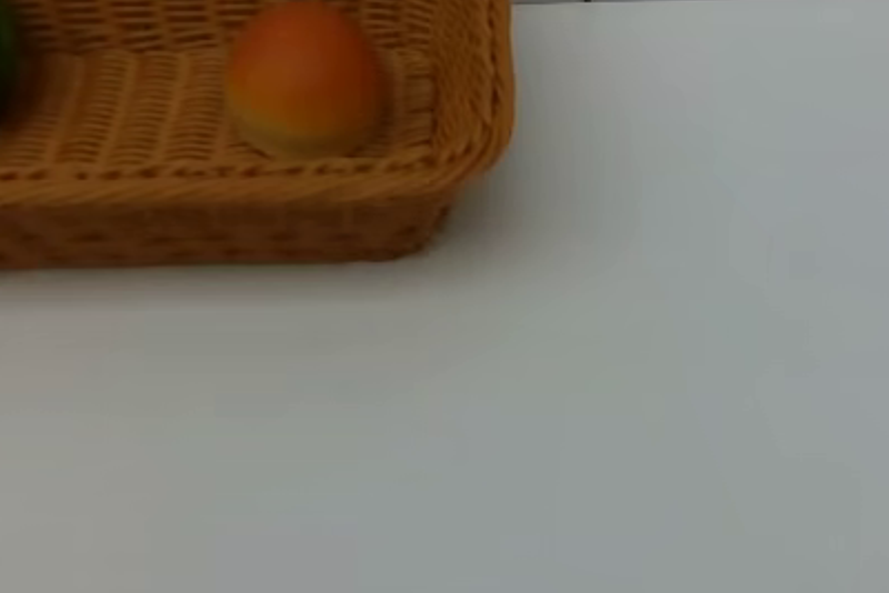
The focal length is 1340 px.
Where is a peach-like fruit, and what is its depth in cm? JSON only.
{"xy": [305, 74], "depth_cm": 54.1}
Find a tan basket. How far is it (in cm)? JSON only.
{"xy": [125, 214], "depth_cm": 50.4}
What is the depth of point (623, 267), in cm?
53.7
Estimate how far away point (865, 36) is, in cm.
64.5
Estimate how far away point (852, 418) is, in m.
0.477
